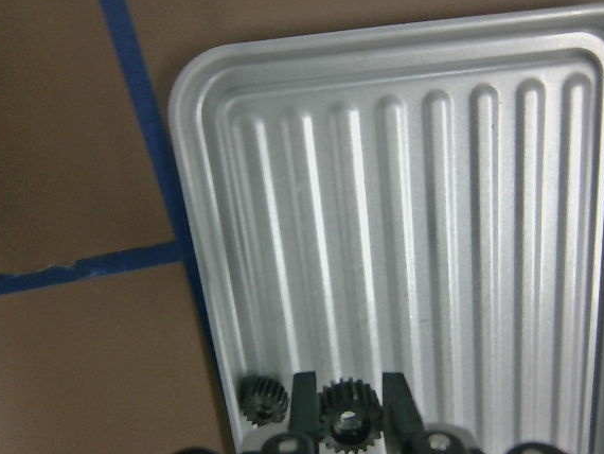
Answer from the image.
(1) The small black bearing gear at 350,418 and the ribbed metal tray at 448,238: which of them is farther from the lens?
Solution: The ribbed metal tray.
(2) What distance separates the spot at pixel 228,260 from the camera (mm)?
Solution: 227 mm.
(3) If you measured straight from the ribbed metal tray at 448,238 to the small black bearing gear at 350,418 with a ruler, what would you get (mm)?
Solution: 104 mm.
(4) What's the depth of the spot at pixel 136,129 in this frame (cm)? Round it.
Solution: 21 cm.
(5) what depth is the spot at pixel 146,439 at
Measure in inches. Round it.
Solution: 10 in.
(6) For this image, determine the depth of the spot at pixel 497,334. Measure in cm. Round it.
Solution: 24 cm.
